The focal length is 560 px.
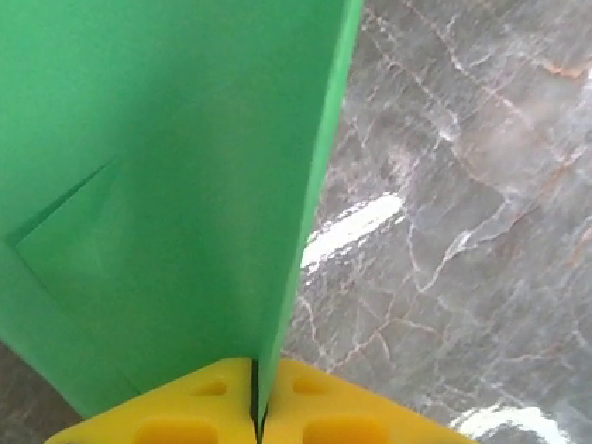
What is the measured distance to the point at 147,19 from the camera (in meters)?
0.076

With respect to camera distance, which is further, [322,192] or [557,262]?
[557,262]

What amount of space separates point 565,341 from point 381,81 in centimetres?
7.0

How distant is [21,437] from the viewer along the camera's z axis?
8.4cm

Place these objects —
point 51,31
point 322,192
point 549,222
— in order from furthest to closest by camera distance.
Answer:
point 549,222
point 322,192
point 51,31

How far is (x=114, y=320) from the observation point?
82 mm

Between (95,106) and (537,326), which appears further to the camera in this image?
(537,326)

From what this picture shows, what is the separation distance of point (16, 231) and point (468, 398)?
0.090 metres

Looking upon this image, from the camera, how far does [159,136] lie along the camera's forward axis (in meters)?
0.080

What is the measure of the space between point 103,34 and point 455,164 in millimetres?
66

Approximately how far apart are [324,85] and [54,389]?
6.5 centimetres

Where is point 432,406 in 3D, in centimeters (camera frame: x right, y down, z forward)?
(2.6, 3.6, 11.3)

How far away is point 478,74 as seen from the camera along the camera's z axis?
10.3 cm

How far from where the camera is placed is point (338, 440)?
74mm

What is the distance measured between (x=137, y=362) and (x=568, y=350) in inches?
3.56

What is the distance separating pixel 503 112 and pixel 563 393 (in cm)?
6.3

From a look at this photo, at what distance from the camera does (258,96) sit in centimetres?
8.6

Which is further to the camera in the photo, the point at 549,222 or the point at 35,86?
the point at 549,222

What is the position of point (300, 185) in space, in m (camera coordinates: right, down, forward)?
(0.001, -0.006, 0.092)

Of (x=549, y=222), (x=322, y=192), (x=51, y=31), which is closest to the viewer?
(x=51, y=31)

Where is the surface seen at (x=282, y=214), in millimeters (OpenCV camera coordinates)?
(-2, -1, 91)

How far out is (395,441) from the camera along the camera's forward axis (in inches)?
2.69

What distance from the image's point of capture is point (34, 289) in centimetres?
7.8
